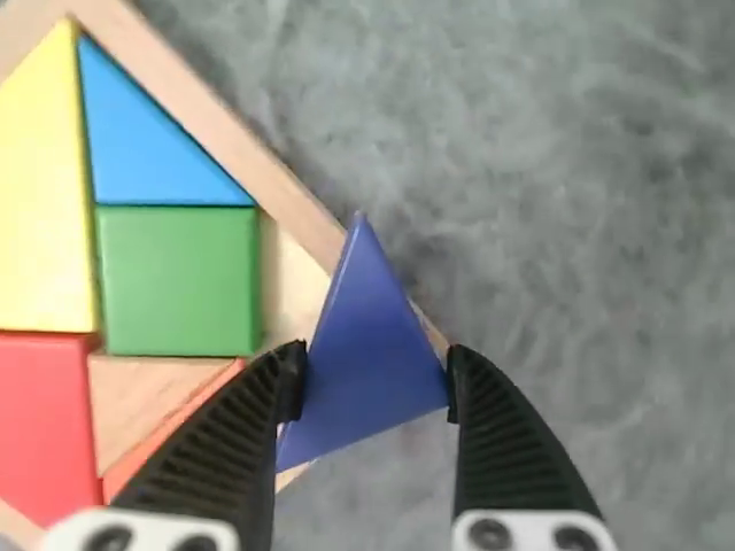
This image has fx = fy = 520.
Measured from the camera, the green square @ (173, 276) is 123 millimetres away.
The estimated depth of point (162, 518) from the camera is 74 millimetres.
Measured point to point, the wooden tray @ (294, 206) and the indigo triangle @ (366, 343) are 37 millimetres apart.
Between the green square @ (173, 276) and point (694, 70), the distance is 137 millimetres.
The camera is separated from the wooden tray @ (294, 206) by 125 millimetres.
